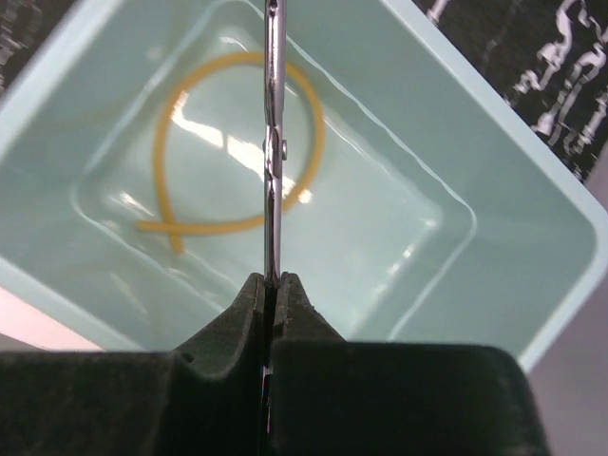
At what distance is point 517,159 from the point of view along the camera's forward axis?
22.6cm

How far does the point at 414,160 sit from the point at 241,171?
13.4cm

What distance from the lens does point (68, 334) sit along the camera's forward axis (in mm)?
304

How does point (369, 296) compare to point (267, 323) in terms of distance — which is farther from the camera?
point (369, 296)

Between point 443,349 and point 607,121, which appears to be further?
point 607,121

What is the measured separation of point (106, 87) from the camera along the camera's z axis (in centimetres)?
20.9

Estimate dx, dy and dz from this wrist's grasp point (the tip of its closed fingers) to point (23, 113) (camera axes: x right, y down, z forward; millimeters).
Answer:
(-102, -65, 13)

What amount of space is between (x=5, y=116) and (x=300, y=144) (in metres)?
0.206

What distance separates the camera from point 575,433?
13.25 inches

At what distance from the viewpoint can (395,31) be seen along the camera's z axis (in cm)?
20.1

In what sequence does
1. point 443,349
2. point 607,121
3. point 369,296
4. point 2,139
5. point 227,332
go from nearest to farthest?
1. point 443,349
2. point 227,332
3. point 2,139
4. point 369,296
5. point 607,121

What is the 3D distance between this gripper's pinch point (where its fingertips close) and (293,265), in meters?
0.196

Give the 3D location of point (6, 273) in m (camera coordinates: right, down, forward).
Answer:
(-0.125, 0.019, 0.169)

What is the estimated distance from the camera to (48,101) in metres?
0.167

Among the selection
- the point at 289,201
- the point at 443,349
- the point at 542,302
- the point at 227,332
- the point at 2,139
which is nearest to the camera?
the point at 443,349

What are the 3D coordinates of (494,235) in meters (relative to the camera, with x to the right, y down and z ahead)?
(0.142, 0.005, 0.310)

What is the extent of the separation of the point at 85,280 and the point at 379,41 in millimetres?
197

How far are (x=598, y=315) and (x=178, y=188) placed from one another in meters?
0.374

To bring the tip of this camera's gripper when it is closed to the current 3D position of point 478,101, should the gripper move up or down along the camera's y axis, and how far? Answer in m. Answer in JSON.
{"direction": "up", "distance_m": 0.082}

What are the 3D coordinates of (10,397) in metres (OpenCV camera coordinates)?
(-0.022, 0.013, 0.030)

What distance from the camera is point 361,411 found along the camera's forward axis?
0.031 metres

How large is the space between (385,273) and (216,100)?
0.658 ft

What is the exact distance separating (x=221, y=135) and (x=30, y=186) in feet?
0.472

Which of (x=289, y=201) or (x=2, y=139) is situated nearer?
(x=2, y=139)

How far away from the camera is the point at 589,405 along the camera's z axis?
1.105 feet

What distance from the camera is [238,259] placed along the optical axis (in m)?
0.334

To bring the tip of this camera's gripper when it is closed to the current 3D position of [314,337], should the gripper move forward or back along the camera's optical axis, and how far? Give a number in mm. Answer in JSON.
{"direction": "back", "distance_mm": 65}
